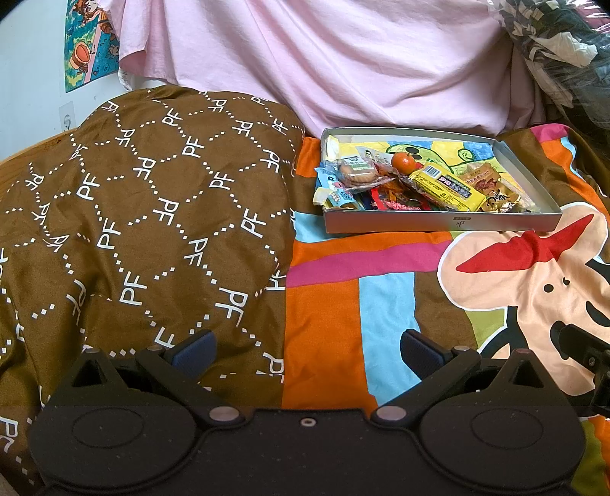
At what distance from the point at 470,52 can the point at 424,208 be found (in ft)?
1.420

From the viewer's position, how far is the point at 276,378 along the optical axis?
223 millimetres

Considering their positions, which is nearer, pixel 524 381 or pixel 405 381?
pixel 524 381

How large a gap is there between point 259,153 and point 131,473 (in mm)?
357

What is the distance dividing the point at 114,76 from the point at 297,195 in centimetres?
57.9

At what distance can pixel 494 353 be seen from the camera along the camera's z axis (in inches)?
9.09

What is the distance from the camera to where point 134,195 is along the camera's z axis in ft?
0.903

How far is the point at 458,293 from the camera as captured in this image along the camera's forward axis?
286 mm

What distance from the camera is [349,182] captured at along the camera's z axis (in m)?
0.343

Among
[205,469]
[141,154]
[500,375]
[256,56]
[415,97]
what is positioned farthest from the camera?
[415,97]

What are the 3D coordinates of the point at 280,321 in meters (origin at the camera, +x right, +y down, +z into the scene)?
(-0.027, 0.055, 0.269)

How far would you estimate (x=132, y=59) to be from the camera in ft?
1.286

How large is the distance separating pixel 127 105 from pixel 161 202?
0.239m

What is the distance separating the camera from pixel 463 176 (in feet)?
1.243

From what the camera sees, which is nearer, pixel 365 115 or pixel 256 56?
pixel 256 56

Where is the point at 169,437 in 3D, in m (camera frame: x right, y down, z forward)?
(-0.030, 0.037, 0.048)

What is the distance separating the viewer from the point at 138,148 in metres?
0.299

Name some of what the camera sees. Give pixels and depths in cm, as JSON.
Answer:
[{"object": "brown PF-patterned pillow", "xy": [153, 214], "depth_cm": 27.8}, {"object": "yellow packet", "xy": [446, 187], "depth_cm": 34.0}, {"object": "wrapped biscuit", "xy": [357, 176], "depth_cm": 33.8}, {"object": "shallow grey box", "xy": [442, 225], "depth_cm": 31.9}]
